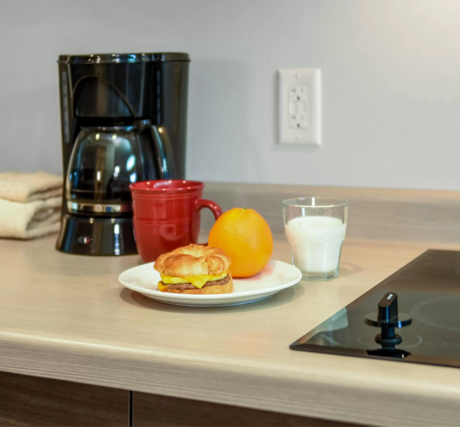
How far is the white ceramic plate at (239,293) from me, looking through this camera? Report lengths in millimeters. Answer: Its depth is about 1051 mm.
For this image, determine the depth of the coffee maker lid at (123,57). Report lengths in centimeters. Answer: It's 129.7 cm away.
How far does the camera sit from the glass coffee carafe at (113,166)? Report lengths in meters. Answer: That's 1.305 m.
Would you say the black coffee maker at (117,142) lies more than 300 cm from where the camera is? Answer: No.
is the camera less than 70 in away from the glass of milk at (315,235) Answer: Yes.
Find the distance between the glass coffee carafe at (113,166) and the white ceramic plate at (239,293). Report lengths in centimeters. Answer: Around 34.0 cm.
